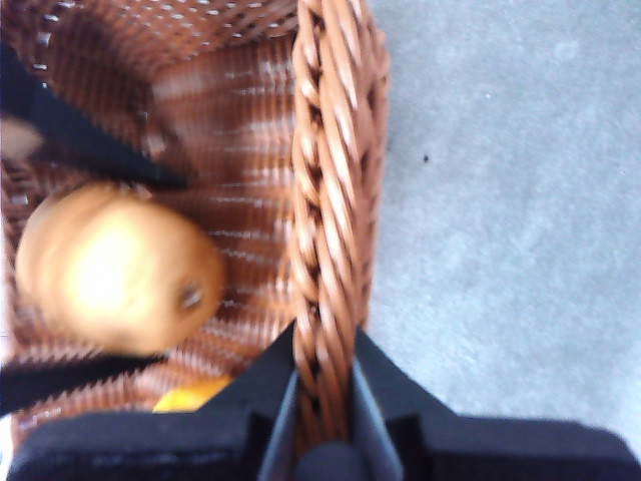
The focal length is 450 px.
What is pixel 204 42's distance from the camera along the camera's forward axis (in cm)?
21.0

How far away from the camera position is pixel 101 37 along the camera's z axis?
21.5 centimetres

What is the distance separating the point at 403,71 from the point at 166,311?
19.2cm

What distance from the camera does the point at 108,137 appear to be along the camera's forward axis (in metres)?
0.164

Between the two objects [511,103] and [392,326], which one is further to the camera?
[392,326]

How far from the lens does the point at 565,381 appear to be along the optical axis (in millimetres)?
211

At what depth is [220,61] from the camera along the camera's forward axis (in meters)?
0.214

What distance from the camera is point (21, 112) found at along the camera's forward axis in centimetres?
14.2

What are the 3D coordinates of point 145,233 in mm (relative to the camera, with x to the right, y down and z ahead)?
(-67, -2, 167)

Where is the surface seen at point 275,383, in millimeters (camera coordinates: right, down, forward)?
(-10, 28, 89)

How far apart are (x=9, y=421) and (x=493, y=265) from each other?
0.811 ft

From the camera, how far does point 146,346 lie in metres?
0.171

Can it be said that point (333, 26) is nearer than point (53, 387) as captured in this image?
Yes

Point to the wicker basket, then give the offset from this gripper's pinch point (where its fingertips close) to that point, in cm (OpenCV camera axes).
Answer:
[332, 200], offset (0.1, -3.4, -3.5)

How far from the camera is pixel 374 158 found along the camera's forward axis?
0.109 meters

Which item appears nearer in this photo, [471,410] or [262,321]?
[262,321]

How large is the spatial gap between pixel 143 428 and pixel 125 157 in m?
0.137

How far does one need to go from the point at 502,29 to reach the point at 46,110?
0.218 metres
